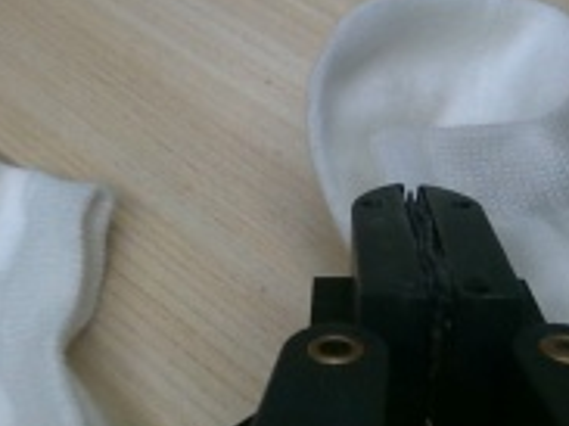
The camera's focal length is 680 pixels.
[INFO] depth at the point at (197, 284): 13.5 centimeters
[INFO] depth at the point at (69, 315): 12.6 centimeters
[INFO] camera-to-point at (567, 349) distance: 6.8 centimeters
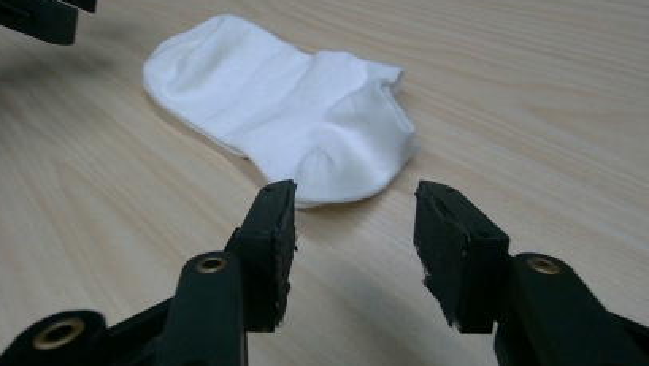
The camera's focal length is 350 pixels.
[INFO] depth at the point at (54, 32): 19.2 centimeters
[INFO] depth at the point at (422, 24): 23.4 centimeters
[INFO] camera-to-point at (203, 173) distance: 17.5 centimeters
